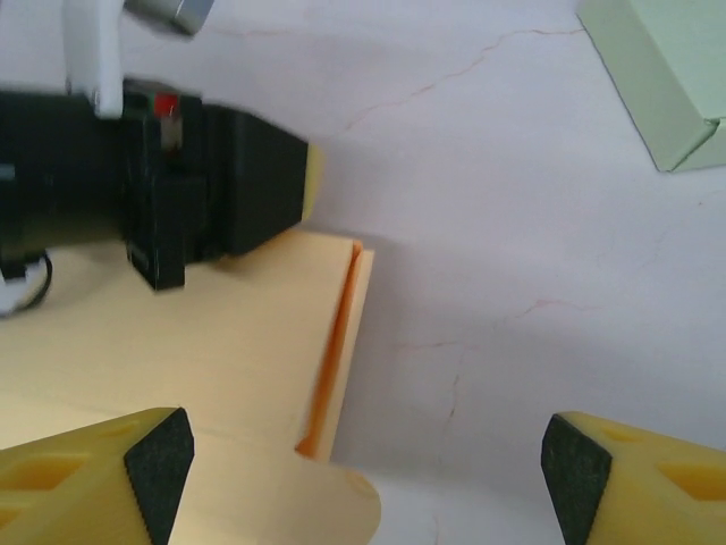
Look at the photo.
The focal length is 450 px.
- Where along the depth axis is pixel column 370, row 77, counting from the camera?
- approximately 31.2 centimeters
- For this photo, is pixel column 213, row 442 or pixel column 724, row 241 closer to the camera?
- pixel column 213, row 442
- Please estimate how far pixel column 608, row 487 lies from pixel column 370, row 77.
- approximately 29.8 centimeters
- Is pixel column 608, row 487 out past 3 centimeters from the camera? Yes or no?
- yes
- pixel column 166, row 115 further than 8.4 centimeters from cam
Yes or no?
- yes
